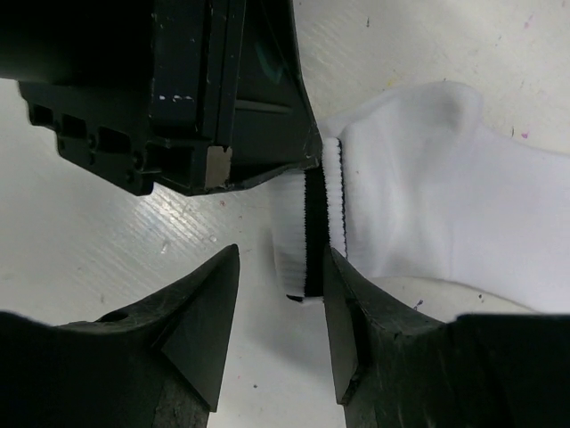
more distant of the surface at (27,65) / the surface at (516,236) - The surface at (516,236)
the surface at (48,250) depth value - 7 inches
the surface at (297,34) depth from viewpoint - 7 inches
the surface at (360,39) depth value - 7 inches
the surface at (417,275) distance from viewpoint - 7 inches
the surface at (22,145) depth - 7 inches
